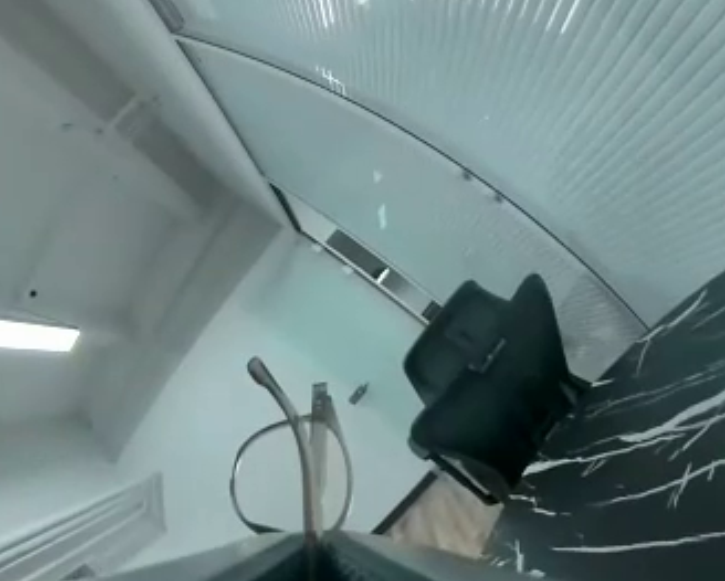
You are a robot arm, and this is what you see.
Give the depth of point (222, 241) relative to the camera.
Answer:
Roughly 315.7 cm.
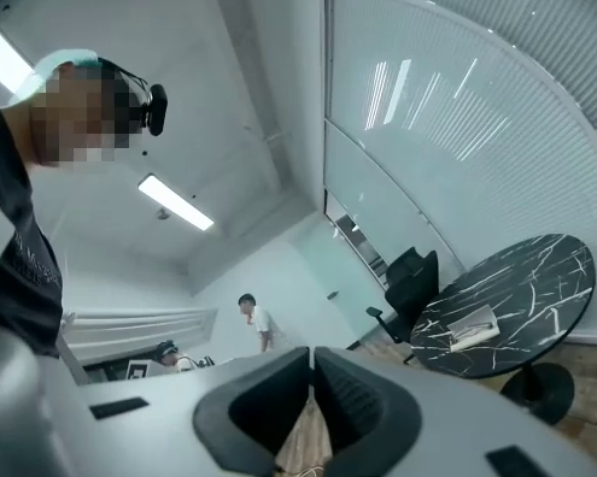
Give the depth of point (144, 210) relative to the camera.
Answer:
Roughly 219.8 cm.
